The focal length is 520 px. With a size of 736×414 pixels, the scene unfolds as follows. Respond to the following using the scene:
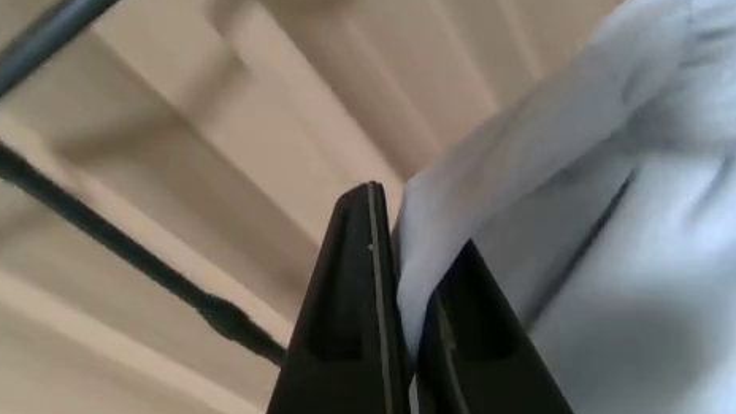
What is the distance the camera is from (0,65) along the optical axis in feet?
1.074

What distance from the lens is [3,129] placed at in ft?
1.309

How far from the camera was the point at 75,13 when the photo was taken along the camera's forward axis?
32.4 cm

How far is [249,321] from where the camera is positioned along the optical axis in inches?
20.18

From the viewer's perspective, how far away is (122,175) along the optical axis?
18.55 inches

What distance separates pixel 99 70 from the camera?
1.394 feet

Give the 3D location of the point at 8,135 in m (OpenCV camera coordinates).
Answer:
(-0.288, -0.058, 0.403)

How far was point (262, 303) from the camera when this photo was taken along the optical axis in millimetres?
620

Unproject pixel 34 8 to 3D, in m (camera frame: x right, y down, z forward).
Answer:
(-0.259, -0.154, 0.393)

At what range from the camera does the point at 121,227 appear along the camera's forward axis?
19.02 inches

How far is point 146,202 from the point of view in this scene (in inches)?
19.38
